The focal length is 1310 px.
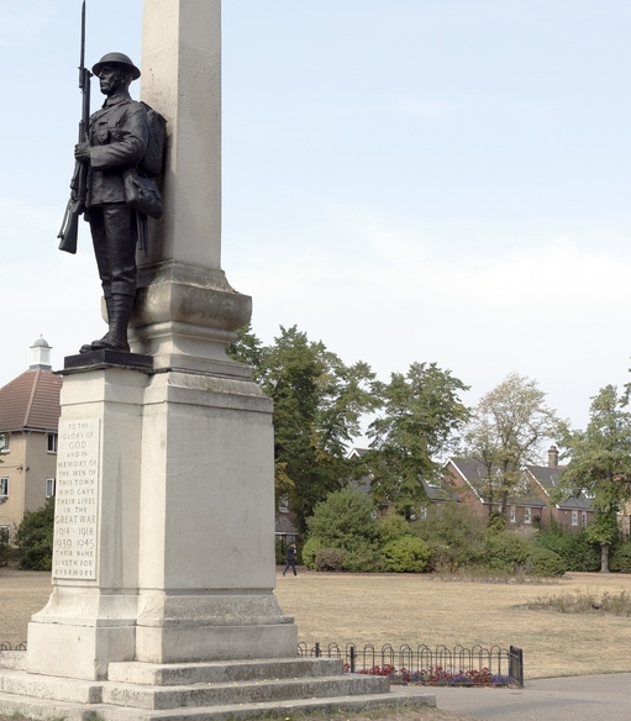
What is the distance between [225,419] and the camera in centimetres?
1039

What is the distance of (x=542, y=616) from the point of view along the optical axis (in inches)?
1356

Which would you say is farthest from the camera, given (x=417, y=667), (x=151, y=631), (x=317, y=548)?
(x=317, y=548)

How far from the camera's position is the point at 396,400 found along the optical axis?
76805 millimetres

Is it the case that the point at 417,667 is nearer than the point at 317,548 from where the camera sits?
Yes

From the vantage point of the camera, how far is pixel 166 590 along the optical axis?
9.77 m

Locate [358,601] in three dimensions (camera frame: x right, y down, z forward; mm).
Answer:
(1164, 6739, 37540)

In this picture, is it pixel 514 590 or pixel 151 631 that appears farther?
pixel 514 590

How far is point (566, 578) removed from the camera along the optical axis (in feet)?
193

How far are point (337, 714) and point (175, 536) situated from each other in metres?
1.76

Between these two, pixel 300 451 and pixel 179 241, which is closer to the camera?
pixel 179 241

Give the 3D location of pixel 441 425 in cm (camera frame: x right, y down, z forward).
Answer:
(718, 367, 7684)

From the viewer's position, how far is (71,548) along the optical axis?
10.0 m

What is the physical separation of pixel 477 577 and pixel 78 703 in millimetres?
49161

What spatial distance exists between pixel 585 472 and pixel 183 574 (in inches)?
2485

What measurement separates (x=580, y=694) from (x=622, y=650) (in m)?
8.27

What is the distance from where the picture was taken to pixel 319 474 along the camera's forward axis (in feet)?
244

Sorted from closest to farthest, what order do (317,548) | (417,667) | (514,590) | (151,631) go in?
(151,631), (417,667), (514,590), (317,548)

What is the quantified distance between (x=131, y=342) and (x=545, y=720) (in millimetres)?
5884

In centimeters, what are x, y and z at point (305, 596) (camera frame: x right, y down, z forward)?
(-34, 697, 3943)

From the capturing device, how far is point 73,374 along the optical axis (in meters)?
10.2

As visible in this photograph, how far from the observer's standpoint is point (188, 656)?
383 inches

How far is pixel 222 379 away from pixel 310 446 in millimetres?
62714
